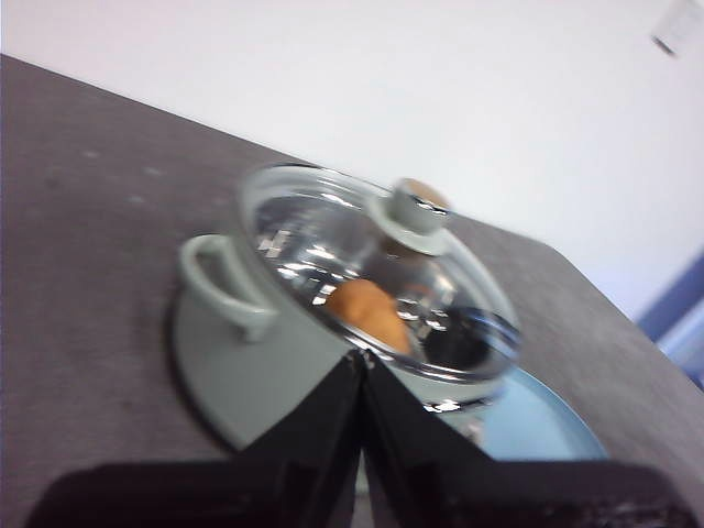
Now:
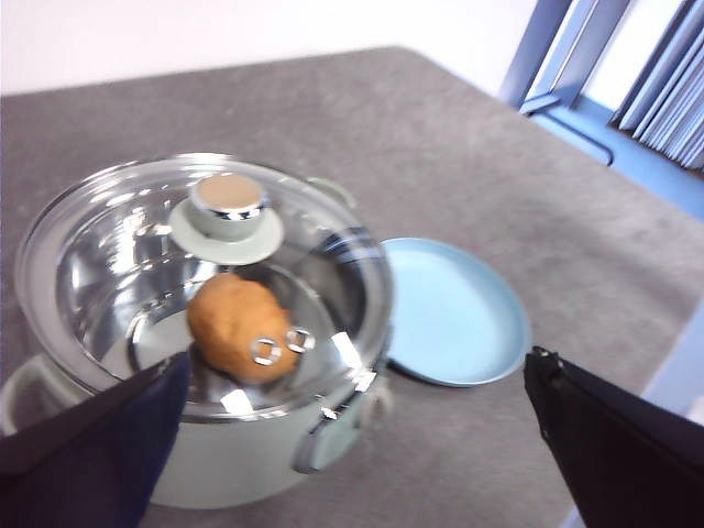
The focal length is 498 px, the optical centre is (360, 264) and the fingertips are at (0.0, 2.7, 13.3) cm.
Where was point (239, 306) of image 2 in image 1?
[374, 303]
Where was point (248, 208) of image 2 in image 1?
[440, 207]
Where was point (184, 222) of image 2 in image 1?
[379, 203]
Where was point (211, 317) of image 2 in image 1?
[349, 299]
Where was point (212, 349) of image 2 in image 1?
[342, 317]
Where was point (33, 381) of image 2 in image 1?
[209, 253]
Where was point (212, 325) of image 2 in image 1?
[348, 306]
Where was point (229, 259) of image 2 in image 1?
[404, 238]
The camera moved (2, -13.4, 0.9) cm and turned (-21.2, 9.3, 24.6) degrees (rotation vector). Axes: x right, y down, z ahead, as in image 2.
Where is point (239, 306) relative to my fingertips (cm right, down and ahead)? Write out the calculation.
Same point in image 1: (374, 303)
Lens distortion: small
Corrected for the turn = (374, 303) rotated by (21.2, -9.3, -24.6) degrees = (268, 127)
Parallax in y = 127 - 306 = -179 px
Pixels from centre = 127 - 264 = -137 px
Depth = (focal length * move down - pixels from centre * move ahead) / parallax = (498 * (-13.4) - (-137) * 0.9) / (-179) = (-6673.2 - (-123.3)) / (-179) = -6549.9 / (-179) = 36.6 cm
Right of the camera = (x - centre x) * depth / focal length = (239 - 360) * 36.6 / 498 = -8.9 cm
Down from the camera = (y - centre y) * depth / focal length = (306 - 264) * 36.6 / 498 = 3.1 cm
From the fingertips = (right, down, depth) - fingertips = (-8.9, 3.1, 36.6) - (0.0, 2.7, 13.3) = (-8.9, 0.4, 23.3) cm
Would closing now pinch that exact spot? no
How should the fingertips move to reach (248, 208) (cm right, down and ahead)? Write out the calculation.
Same point in image 1: (440, 207)
Lens distortion: small
Corrected for the turn = (440, 207) rotated by (21.2, -9.3, -24.6) degrees = (288, -6)
Parallax in y = -6 - 208 = -214 px
Pixels from centre = -6 - 264 = -270 px
Depth = (focal length * move down - pixels from centre * move ahead) / parallax = (498 * (-13.4) - (-270) * 0.9) / (-214) = (-6673.2 - (-243)) / (-214) = -6430.2 / (-214) = 30.0 cm
Right of the camera = (x - centre x) * depth / focal length = (248 - 360) * 30.0 / 498 = -6.7 cm
Down from the camera = (y - centre y) * depth / focal length = (208 - 264) * 30.0 / 498 = -3.4 cm
From the fingertips = (right, down, depth) - fingertips = (-6.7, -3.4, 30.0) - (0.0, 2.7, 13.3) = (-6.7, -6.1, 16.7) cm
Would closing now pinch that exact spot? no
